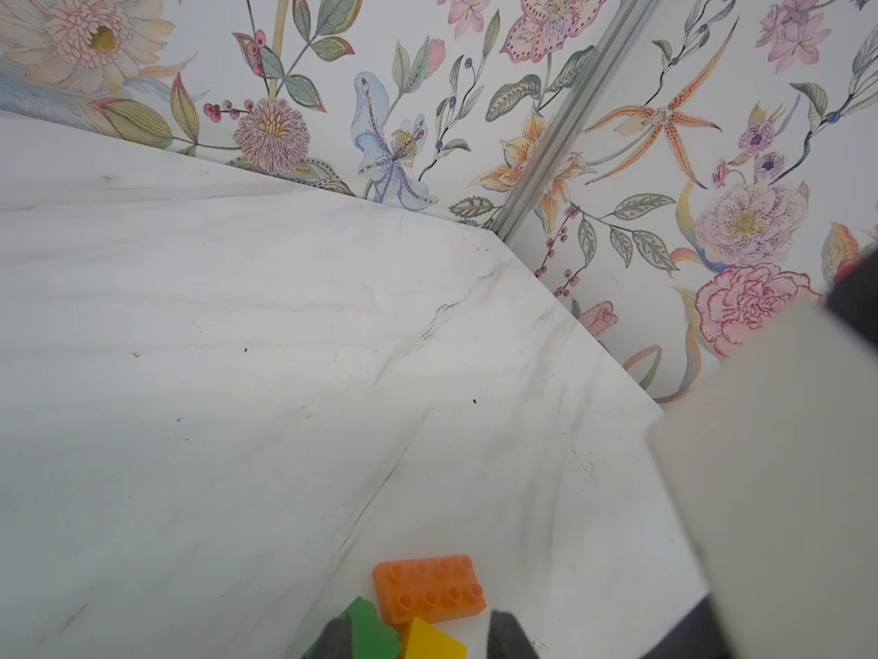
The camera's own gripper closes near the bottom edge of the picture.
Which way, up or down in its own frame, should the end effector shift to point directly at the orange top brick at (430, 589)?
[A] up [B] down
[B]
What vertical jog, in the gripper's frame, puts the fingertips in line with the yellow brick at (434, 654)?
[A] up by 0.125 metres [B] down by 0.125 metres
[B]
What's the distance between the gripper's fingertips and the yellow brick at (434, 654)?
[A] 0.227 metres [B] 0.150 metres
[B]
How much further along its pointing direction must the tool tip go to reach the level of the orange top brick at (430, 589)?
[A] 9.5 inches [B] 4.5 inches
[B]
